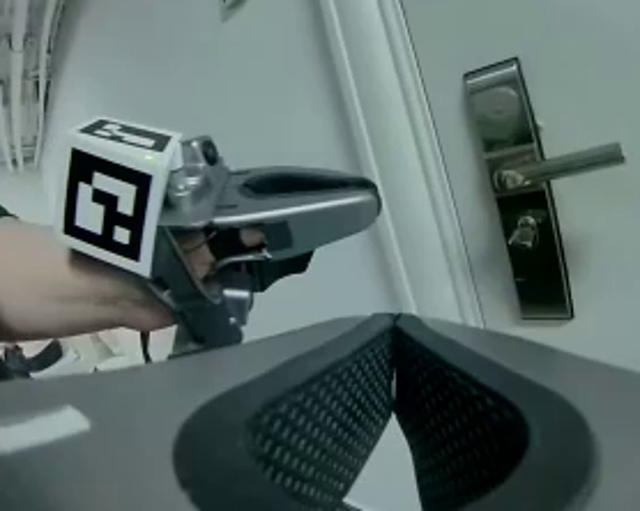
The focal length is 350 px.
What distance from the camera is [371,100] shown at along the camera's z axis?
0.44m

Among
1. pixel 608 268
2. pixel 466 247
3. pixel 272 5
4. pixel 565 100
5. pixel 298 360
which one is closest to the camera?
pixel 298 360

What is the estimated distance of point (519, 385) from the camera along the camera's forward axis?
2.76 inches

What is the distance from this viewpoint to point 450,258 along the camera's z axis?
1.536 ft

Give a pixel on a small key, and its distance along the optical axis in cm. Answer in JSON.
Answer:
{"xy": [526, 233], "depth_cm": 37.6}

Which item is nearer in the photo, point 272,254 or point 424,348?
point 424,348

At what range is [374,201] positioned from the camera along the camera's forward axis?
226mm

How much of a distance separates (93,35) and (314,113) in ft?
5.07

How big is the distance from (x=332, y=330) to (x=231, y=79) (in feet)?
2.33

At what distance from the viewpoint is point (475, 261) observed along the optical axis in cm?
44.7

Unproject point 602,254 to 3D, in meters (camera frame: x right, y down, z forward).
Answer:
(0.322, 0.019, 0.330)

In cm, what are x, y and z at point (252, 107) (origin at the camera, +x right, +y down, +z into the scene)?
(-14.4, -28.2, 65.4)

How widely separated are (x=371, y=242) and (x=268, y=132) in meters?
0.29

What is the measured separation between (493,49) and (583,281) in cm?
31.0

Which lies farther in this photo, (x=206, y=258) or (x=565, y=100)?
(x=565, y=100)

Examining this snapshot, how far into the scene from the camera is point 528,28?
27.9cm

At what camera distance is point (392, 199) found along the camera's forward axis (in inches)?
18.87

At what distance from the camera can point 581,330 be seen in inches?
15.12
